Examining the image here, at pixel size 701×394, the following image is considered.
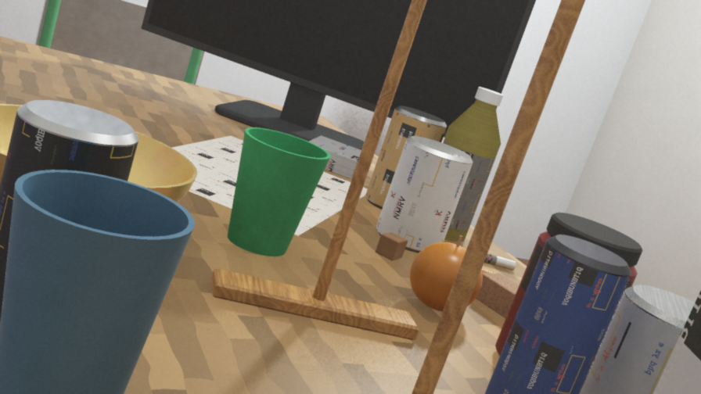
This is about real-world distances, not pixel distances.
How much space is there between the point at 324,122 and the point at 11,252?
1.123 meters

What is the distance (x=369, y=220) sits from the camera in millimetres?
928

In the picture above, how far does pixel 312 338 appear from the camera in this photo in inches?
22.66

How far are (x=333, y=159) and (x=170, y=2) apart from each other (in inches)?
16.31

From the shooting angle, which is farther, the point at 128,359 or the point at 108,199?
the point at 108,199

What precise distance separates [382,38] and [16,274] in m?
0.939

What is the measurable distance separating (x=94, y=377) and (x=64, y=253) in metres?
0.064

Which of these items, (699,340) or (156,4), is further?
(156,4)

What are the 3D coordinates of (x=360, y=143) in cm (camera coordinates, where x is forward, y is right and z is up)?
(131.8, 1.6, 8.6)

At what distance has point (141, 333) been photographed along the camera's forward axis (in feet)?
1.233

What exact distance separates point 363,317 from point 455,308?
0.780ft

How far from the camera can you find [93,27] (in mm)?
2078

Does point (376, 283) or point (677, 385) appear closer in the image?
point (677, 385)

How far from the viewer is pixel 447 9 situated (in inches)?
47.40

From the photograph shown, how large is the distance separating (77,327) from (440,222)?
548 mm

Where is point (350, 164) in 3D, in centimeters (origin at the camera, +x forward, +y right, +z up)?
(109.2, -0.1, 4.3)

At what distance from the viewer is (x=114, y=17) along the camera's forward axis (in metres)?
2.091

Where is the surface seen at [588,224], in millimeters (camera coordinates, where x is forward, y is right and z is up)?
(638, 186, -22)

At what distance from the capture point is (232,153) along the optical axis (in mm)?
1019

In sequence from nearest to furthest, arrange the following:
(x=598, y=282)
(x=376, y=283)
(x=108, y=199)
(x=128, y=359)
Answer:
(x=128, y=359)
(x=108, y=199)
(x=598, y=282)
(x=376, y=283)

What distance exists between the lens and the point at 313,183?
2.287 ft

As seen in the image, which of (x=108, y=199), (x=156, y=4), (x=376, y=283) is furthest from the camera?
(x=156, y=4)

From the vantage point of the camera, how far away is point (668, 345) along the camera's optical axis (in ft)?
1.660
